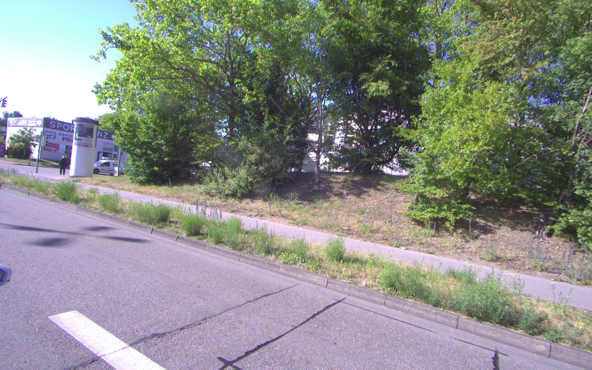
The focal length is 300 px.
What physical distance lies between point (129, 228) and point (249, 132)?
10.00m

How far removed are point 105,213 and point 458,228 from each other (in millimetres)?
11012

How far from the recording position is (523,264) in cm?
758

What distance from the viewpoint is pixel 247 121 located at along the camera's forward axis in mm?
17215

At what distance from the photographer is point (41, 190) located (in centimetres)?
1171

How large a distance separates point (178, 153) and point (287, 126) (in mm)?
6568

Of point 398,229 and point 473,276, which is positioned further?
point 398,229

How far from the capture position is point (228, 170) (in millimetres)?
14030

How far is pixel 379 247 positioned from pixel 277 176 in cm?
681

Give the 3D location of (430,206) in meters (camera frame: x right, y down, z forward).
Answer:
(4.40, 0.42, 10.03)

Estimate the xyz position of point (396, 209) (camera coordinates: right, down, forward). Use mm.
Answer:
(3642, 577, 11224)

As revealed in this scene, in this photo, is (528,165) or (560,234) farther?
(528,165)

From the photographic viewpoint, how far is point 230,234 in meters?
6.91

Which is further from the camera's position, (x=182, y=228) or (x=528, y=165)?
(x=528, y=165)

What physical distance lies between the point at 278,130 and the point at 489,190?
406 inches

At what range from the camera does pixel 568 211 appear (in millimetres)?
8645

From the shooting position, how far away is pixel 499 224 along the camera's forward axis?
9511 mm

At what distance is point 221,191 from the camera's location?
46.3ft

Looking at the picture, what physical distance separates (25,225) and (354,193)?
1067 cm

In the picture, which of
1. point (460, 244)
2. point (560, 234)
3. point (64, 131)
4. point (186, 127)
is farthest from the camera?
point (64, 131)

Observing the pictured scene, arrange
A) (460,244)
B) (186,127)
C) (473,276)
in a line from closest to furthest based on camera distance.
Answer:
(473,276) < (460,244) < (186,127)

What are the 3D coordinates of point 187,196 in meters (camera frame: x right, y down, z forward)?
(-5.33, 0.14, 14.73)

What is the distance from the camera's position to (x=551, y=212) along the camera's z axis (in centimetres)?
872
